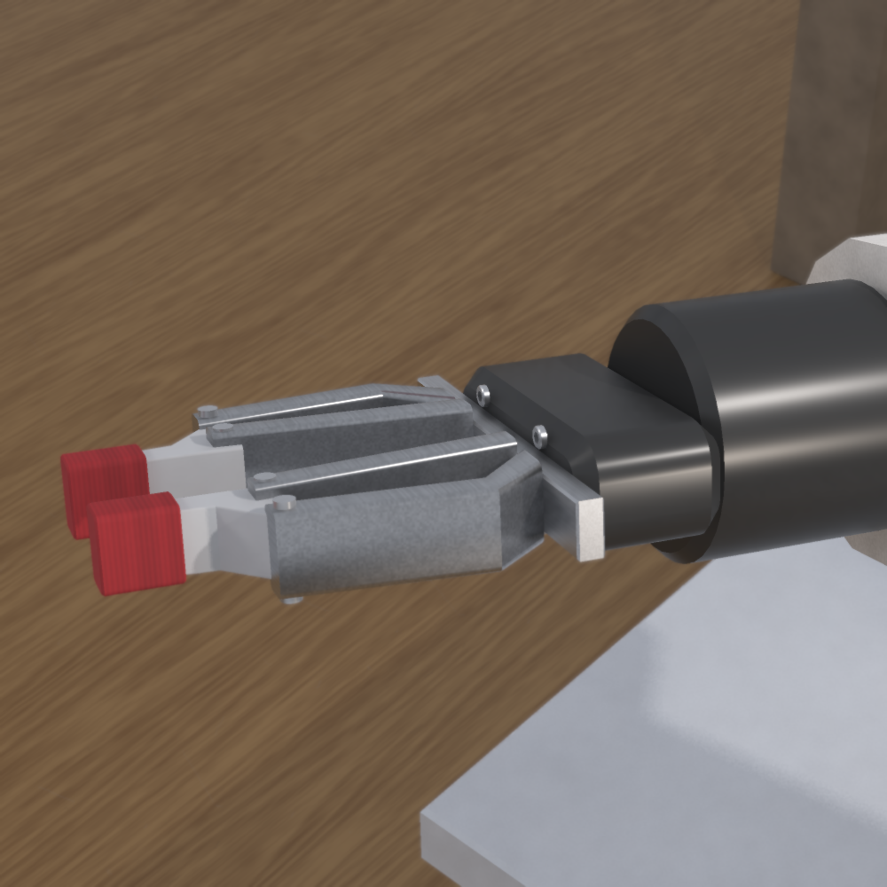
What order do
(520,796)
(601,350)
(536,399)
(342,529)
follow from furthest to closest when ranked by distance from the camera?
(601,350), (520,796), (536,399), (342,529)

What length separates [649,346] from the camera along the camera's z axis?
427 mm

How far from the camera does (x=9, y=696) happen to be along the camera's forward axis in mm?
1622

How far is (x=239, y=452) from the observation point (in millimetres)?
416

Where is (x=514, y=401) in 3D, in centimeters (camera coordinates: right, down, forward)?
(1.5, -0.9, 42.5)

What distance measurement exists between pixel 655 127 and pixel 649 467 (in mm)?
1991

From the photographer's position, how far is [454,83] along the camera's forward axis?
7.950 feet

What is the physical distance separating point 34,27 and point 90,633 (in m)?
1.153

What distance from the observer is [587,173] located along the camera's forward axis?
2.254 meters

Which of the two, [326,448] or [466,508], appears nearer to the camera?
[466,508]

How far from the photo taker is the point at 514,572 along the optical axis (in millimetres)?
1731

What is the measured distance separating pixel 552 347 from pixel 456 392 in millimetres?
1548

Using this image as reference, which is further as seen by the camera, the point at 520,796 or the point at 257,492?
the point at 520,796

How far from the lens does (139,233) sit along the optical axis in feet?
7.113

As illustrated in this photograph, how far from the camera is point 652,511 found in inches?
15.55

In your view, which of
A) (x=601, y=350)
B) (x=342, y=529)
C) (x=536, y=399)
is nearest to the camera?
(x=342, y=529)

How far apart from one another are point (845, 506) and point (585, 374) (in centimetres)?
6.4

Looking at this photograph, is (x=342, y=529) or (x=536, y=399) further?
(x=536, y=399)

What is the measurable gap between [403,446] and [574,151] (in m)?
1.906

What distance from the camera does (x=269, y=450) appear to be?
1.374ft

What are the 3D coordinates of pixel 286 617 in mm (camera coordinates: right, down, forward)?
(-137, 152, 1691)

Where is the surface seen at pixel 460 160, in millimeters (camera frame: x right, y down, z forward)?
(20, -333, 2281)

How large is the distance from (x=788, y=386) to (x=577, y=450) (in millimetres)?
52
